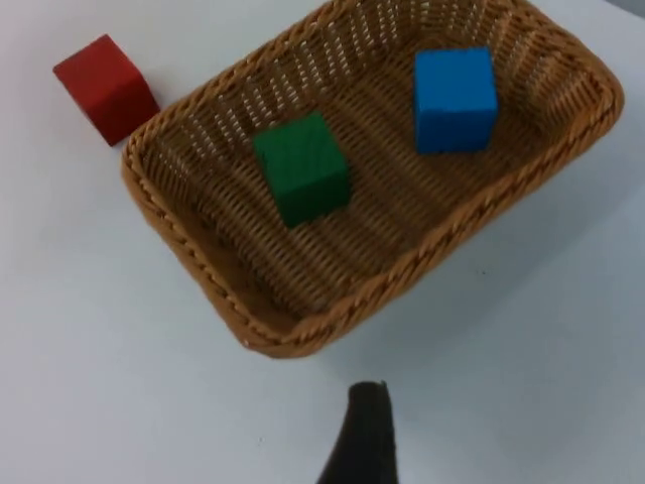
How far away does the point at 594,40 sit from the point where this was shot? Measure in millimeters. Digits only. 485
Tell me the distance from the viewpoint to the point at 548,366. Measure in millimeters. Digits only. 393
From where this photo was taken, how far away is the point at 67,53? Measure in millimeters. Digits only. 517
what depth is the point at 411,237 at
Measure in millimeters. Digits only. 421
